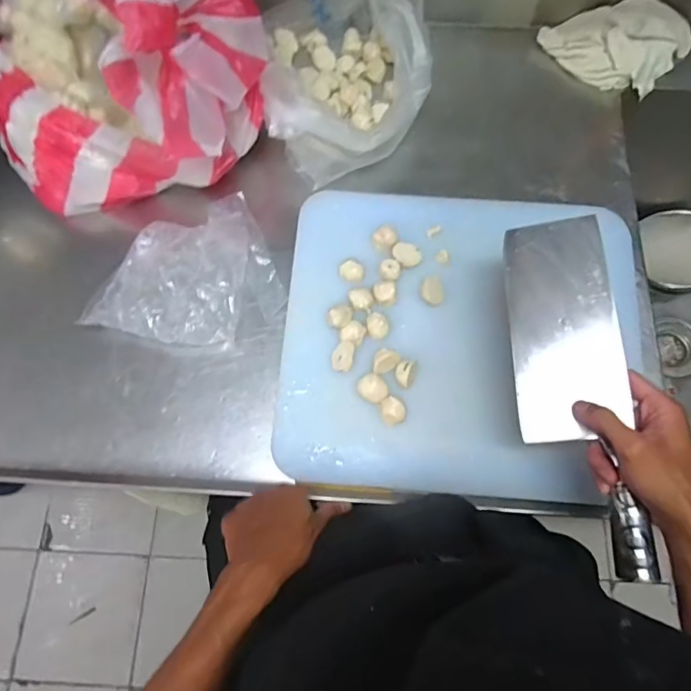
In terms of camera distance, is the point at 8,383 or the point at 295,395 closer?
the point at 295,395

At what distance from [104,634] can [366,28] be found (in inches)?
60.81

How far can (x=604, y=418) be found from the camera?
1.263 ft

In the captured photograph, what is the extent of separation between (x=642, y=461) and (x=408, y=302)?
27.3 cm

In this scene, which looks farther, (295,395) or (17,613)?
(17,613)

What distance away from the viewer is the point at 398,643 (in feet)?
0.752

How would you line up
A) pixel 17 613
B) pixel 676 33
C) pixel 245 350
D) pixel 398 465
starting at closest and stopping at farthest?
pixel 398 465
pixel 245 350
pixel 676 33
pixel 17 613

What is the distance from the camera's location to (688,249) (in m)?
0.879

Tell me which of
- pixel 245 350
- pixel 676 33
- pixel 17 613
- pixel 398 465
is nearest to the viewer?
pixel 398 465

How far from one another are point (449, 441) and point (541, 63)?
1.804ft

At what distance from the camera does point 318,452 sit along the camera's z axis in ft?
1.601

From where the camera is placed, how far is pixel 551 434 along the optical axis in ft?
1.382

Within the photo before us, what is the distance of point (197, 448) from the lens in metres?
0.514

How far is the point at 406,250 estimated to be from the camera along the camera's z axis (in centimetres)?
53.7

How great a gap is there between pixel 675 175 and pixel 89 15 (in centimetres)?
100.5

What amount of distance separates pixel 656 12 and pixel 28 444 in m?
0.945

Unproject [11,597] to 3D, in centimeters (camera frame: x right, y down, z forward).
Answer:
(-87.1, 65.8, 122.8)

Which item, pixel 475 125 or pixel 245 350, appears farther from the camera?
pixel 475 125

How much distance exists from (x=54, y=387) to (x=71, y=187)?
9.44 inches

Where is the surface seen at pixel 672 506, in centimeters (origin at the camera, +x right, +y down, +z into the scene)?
(24.4, 12.0, 35.0)

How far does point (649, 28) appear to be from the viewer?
629 mm

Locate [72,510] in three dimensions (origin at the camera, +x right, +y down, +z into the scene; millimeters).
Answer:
(-769, 464, 1325)

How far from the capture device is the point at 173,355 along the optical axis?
546 mm
